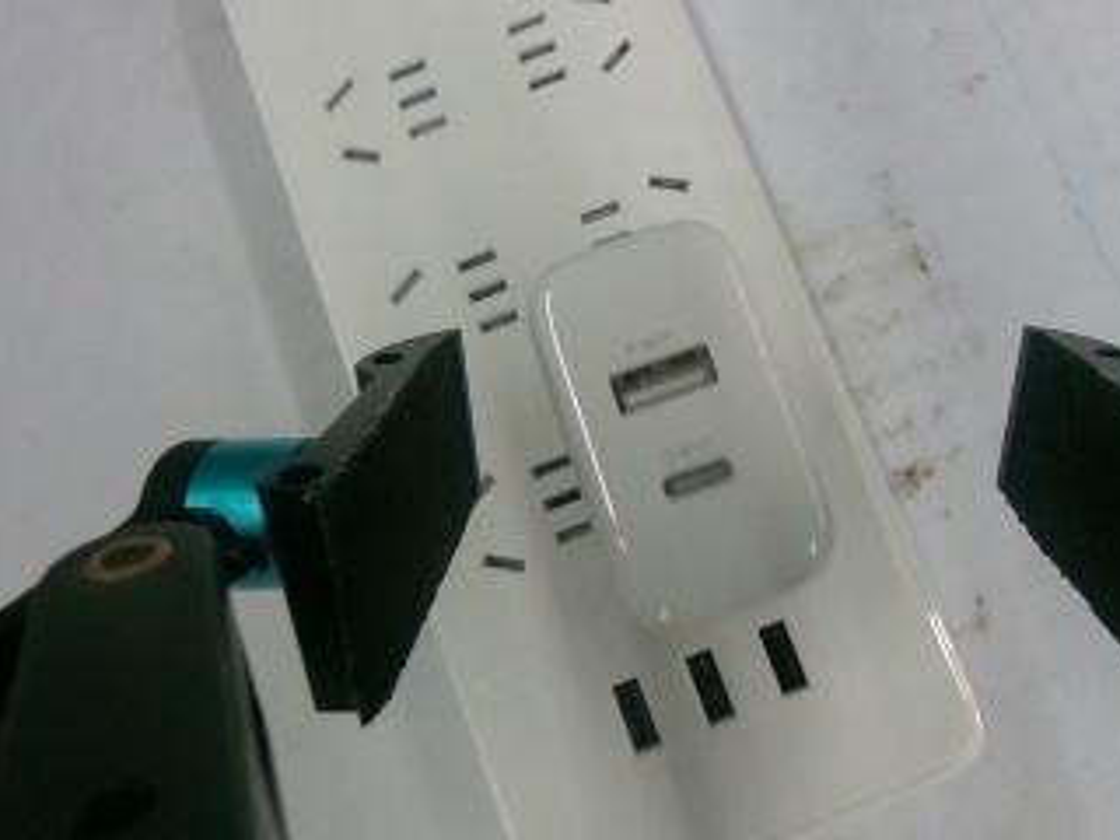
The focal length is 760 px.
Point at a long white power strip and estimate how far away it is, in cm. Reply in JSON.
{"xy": [502, 131], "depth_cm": 14.5}
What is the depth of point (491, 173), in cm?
14.4
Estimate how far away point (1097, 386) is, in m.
0.091
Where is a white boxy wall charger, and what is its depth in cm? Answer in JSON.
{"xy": [691, 463], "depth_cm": 13.5}
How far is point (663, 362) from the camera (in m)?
0.137
